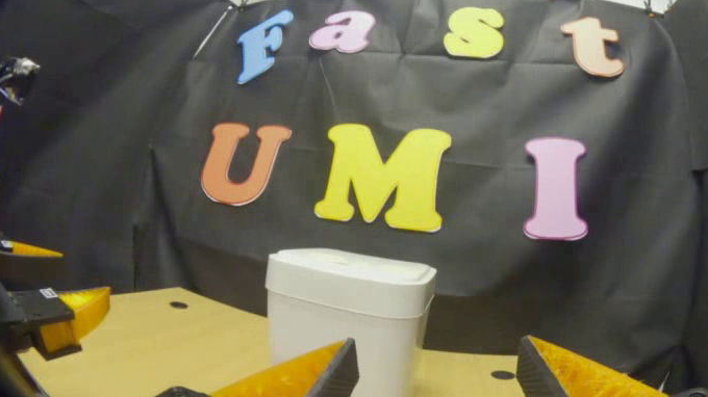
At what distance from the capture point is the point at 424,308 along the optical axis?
14.84 inches

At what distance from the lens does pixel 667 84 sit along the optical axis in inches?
23.16

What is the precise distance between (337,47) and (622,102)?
93.7cm

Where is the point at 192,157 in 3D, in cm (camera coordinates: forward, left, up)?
(109.5, 60.2, 16.2)

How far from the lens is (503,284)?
0.74 metres

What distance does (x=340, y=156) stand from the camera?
3.133 feet

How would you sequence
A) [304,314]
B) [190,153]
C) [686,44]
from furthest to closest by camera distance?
[190,153] → [686,44] → [304,314]

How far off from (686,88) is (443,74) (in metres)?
0.78

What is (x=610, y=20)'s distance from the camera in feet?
2.30

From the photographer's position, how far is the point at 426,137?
884mm

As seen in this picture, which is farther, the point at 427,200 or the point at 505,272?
the point at 427,200

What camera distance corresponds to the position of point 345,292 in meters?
0.36

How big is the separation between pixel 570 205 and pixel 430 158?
39.6 cm

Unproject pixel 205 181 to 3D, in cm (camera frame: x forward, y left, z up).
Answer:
(105.8, 51.9, 6.4)

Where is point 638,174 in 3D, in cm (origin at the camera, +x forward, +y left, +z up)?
(63.3, -74.0, 7.7)

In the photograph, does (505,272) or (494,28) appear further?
(494,28)

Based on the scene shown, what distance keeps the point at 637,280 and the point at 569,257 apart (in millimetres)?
218

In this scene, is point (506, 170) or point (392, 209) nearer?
point (506, 170)

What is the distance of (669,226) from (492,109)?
62.8 cm

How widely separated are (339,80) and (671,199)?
3.511 feet

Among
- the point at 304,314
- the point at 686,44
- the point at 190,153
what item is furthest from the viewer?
the point at 190,153

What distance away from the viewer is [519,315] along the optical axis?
720mm

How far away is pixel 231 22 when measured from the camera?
1.25 meters
